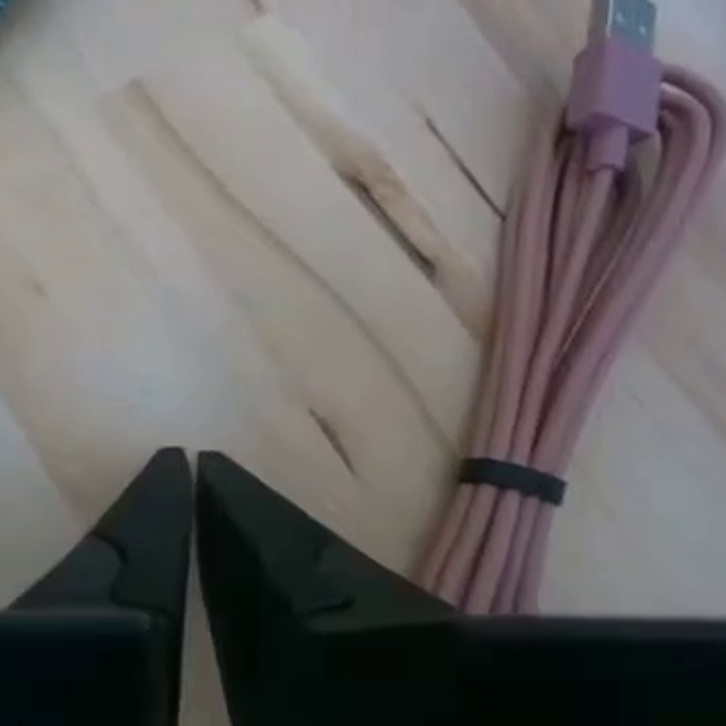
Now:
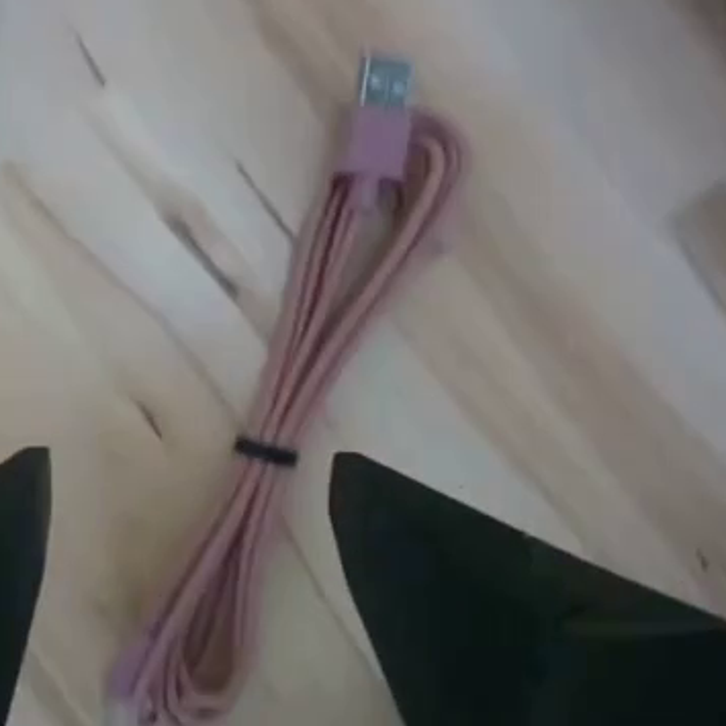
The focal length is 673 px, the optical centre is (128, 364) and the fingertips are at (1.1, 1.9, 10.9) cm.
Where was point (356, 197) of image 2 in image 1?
[599, 154]
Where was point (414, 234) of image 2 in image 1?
[685, 204]
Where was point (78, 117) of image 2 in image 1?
[229, 41]
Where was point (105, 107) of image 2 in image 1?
[262, 35]
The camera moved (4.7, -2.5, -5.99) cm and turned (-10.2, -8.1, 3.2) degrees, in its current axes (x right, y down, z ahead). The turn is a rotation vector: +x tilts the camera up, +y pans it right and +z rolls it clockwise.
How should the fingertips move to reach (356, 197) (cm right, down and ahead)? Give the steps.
In image 1: (599, 154)
Lens distortion: small
Corrected for the turn = (599, 154) rotated by (10.2, 8.1, -3.2) degrees = (790, -61)
Shift in x = 790 − 356 = 434 px
Pixels from centre = 790 − 128 = 662 px
Depth = (focal length × move right − pixels from centre × move ahead) ÷ shift = (673 × 4.7 − 662 × (-5.99)) ÷ 434 = (3163.1 − (-3965.38)) ÷ 434 = 7128.48 ÷ 434 = 16.4 cm
Right of the camera = (x − centre x) × depth ÷ focal length = (356 − 128) × 16.4 ÷ 673 = 5.6 cm
Down from the camera = (y − centre y) × depth ÷ focal length = (197 − 364) × 16.4 ÷ 673 = -4.1 cm
Offset = (right, down, depth) − fingertips = (5.6, -4.1, 16.4) − (1.1, 1.9, 10.9) = (4.5, -6.0, 5.5) cm
Between the fingers? no
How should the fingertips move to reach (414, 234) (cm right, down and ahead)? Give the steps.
In image 1: (685, 204)
Lens distortion: small
Corrected for the turn = (685, 204) rotated by (10.2, 8.1, -3.2) degrees = (904, -8)
Shift in x = 904 − 414 = 490 px
Pixels from centre = 904 − 128 = 776 px
Depth = (focal length × move right − pixels from centre × move ahead) ÷ shift = (673 × 4.7 − 776 × (-5.99)) ÷ 490 = (3163.1 − (-4648.24)) ÷ 490 = 7811.34 ÷ 490 = 15.9 cm
Right of the camera = (x − centre x) × depth ÷ focal length = (414 − 128) × 15.9 ÷ 673 = 6.8 cm
Down from the camera = (y − centre y) × depth ÷ focal length = (234 − 364) × 15.9 ÷ 673 = -3.1 cm
Offset = (right, down, depth) − fingertips = (6.8, -3.1, 15.9) − (1.1, 1.9, 10.9) = (5.7, -5.0, 5.0) cm
Between the fingers? no
